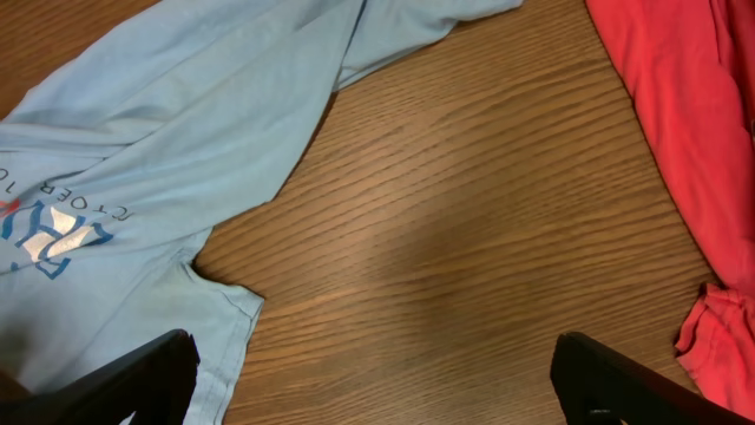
[request] how far in front of the tool tip is the red cloth at (680,41), along the approach
Report lengths in cm.
[reply] 26.3 cm.
[request] Does the end effector need a leftward or rightward shift to align with the red cloth at (680,41)?
[reply] Right.
